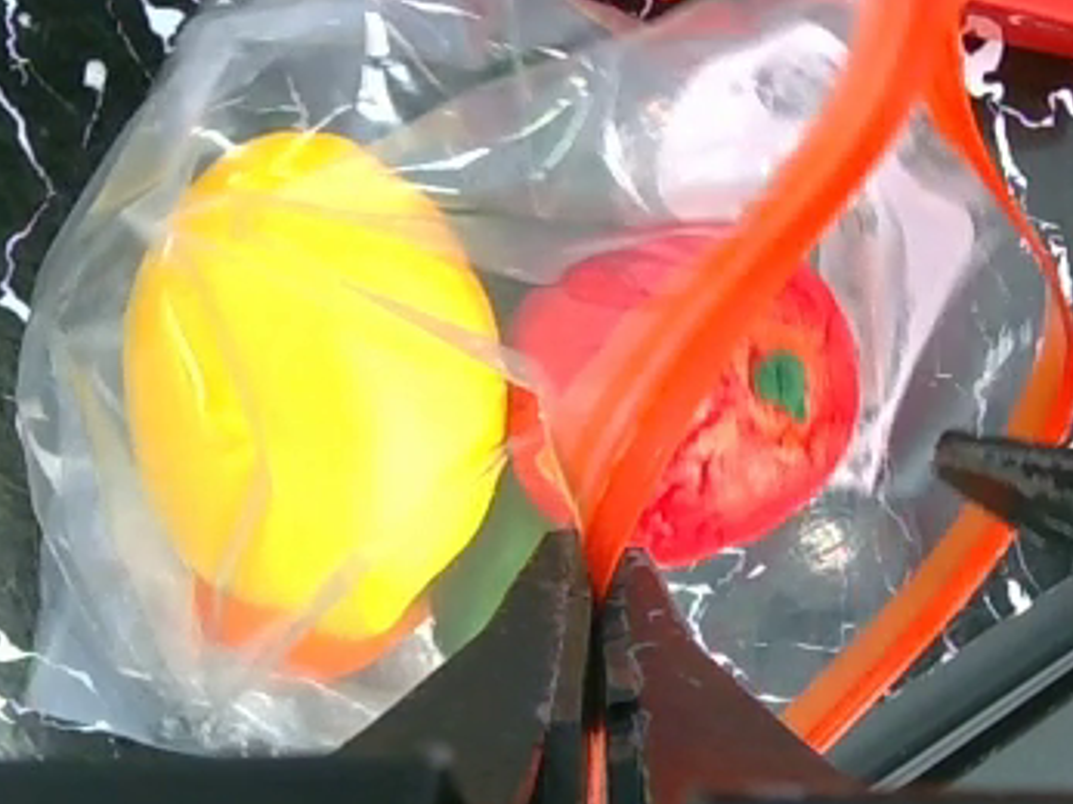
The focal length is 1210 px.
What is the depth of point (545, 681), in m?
0.096
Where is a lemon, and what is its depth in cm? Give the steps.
Position in the image: (313, 391)
Edges: (125, 384), (505, 384)
Size in the image = 505 - 125 = 380 px
True size ≈ 6.4 cm
Distance = focal length * true size / size in the image = 1210 * 6.4 / 380 = 20.4 cm
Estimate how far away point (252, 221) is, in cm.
20.1
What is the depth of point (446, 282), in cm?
21.2
